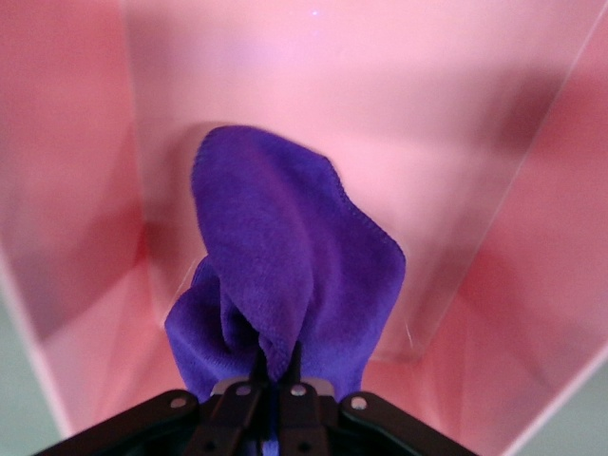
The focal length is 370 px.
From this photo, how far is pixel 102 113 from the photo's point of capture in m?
0.173

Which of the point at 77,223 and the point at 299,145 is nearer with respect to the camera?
the point at 77,223

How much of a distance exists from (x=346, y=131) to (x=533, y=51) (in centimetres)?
9.7

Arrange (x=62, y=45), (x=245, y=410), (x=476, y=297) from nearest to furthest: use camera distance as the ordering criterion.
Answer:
(x=245, y=410)
(x=62, y=45)
(x=476, y=297)

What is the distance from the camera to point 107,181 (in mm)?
188

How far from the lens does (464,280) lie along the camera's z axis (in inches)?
9.97

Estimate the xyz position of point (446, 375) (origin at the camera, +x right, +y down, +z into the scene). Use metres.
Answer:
(0.099, 0.104, 0.260)

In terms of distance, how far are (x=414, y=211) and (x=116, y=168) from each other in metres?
0.172

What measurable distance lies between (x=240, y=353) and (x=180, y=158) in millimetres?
120

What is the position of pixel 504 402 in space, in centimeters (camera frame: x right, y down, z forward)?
(10.6, 9.2, 19.4)

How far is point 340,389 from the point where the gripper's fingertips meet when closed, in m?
0.033

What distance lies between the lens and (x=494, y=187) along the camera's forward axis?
0.216m

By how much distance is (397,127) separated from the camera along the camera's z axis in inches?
7.81

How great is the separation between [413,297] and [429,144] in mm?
117

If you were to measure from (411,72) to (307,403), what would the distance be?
0.520 ft

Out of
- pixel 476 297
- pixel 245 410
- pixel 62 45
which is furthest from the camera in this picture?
pixel 476 297

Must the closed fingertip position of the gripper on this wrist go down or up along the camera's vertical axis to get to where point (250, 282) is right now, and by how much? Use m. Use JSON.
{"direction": "up", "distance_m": 0.038}

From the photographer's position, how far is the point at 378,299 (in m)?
0.206

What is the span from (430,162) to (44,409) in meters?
0.429

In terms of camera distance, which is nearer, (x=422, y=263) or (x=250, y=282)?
(x=250, y=282)

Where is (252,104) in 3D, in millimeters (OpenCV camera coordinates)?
(-29, -66, 194)

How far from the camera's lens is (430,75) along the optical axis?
18.3cm

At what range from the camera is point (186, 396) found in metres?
0.114

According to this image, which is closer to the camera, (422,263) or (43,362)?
(43,362)

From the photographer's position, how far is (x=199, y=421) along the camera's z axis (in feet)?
0.359

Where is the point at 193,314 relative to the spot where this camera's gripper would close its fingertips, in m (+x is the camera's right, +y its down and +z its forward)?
(-0.044, -0.018, 0.016)

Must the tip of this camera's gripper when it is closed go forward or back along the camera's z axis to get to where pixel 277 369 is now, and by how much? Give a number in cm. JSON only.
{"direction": "back", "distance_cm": 3.0}
